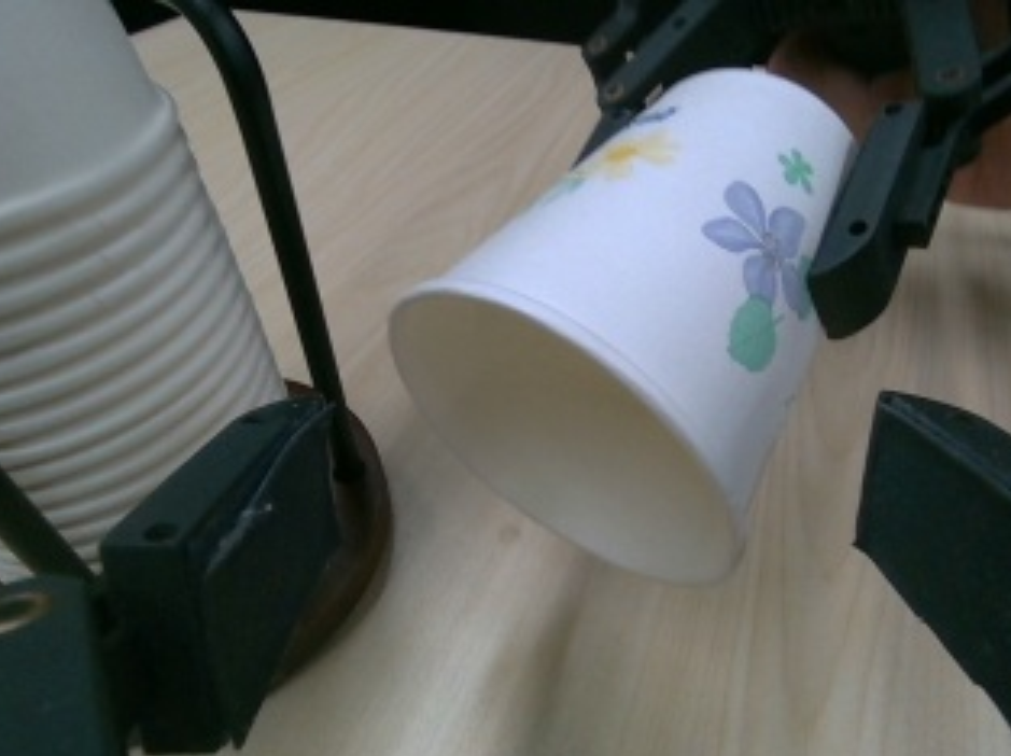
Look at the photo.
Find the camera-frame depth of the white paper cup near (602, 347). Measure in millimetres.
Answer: 90 mm
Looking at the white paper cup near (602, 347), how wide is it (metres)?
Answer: 0.057 m
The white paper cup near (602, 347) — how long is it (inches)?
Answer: 3.6 in
